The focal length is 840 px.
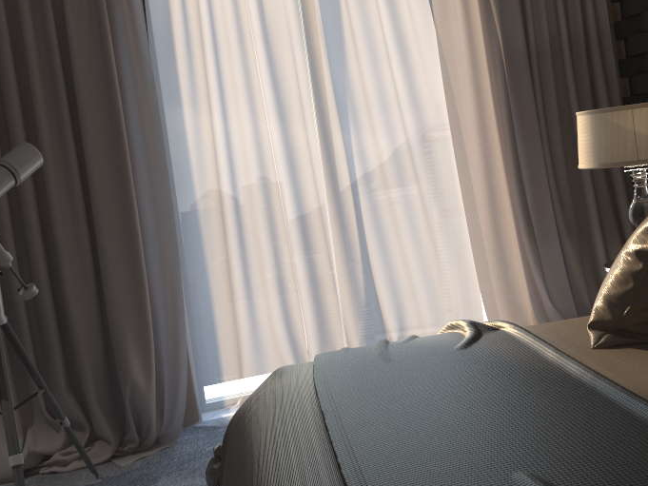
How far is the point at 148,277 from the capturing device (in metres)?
3.92

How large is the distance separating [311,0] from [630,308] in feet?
8.11

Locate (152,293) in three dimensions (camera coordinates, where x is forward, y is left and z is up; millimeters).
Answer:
(3926, 792, -230)

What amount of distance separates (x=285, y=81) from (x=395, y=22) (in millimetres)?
671

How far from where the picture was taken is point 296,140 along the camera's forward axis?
4.04 meters

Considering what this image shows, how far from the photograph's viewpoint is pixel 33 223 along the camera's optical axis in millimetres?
3693

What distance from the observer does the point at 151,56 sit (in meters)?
3.88

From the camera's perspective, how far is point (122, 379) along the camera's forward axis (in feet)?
12.2

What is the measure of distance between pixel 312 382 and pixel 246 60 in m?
2.08

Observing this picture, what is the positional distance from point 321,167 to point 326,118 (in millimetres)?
256

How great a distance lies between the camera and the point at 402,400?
1915 mm

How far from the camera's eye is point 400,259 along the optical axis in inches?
167

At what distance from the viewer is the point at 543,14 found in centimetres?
432

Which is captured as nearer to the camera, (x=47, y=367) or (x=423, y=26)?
(x=47, y=367)

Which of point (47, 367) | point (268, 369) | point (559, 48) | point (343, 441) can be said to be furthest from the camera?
point (559, 48)

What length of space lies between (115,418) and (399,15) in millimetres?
2359

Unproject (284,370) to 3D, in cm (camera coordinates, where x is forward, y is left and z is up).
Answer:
(260, 12, -39)

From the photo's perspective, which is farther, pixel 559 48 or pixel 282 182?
pixel 559 48

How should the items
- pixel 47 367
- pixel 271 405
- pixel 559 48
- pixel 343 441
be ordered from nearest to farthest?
pixel 343 441, pixel 271 405, pixel 47 367, pixel 559 48

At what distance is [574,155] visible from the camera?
4.43m

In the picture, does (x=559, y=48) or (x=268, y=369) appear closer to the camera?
(x=268, y=369)

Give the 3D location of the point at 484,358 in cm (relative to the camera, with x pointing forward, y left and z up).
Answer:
(215, -41, -29)

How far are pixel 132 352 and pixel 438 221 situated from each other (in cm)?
166
